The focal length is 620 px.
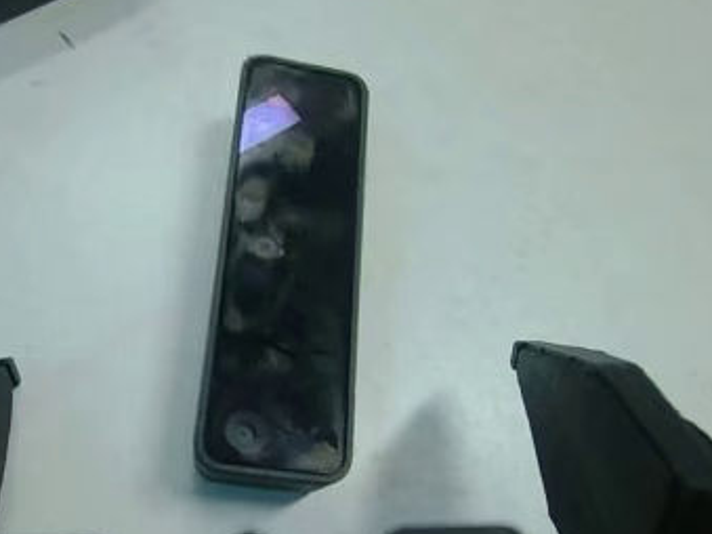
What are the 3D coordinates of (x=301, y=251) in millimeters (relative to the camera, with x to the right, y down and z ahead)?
(-11, -3, 123)

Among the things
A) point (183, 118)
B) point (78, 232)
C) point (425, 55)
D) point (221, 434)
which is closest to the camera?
point (221, 434)

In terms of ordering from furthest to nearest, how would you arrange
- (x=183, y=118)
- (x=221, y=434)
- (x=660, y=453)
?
(x=183, y=118)
(x=221, y=434)
(x=660, y=453)

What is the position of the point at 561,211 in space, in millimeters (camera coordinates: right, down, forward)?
(50, -13, 168)

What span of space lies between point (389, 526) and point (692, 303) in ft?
0.319

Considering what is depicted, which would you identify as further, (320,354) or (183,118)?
(183,118)

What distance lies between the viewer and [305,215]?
12.7 centimetres

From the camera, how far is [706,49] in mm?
214

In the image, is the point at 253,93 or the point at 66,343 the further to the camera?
the point at 253,93

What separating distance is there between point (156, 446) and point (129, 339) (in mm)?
23

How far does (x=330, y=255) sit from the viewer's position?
124mm

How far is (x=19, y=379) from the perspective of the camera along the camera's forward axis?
108 millimetres

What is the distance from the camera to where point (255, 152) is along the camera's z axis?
130 millimetres

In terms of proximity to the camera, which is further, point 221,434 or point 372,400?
point 372,400

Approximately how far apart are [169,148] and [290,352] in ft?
0.200

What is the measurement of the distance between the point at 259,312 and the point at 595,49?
13.6cm

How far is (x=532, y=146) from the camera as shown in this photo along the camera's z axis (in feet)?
0.577

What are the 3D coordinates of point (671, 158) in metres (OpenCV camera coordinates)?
(0.082, -0.027, 0.187)

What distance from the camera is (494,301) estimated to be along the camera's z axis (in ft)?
0.491

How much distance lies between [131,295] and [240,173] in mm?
33

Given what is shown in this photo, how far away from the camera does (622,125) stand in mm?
189

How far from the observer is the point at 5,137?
5.27 inches
